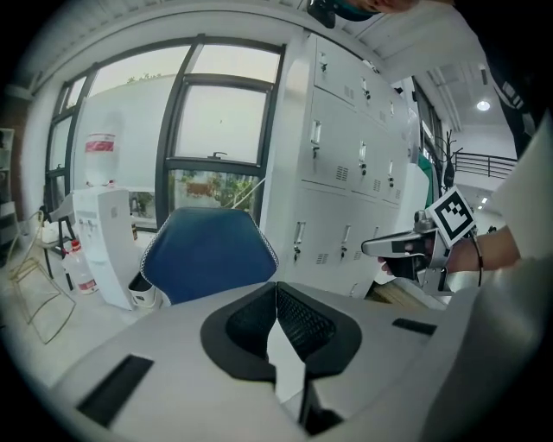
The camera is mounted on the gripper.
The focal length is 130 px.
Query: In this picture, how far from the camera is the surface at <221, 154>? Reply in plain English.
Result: From where the picture was taken, the surface at <221, 154> is about 42.4 in away.
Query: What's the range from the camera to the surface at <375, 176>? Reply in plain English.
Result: In camera coordinates, the surface at <375, 176> has a depth of 25.2 in.
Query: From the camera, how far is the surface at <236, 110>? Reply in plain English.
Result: The distance from the camera to the surface at <236, 110> is 38.7 in.
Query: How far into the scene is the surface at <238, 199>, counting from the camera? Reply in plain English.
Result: Looking through the camera, the surface at <238, 199> is about 50.9 in away.
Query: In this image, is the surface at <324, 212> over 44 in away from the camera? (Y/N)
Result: N
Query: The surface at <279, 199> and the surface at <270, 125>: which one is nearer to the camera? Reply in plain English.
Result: Between the surface at <279, 199> and the surface at <270, 125>, the one that comes first in depth is the surface at <279, 199>.
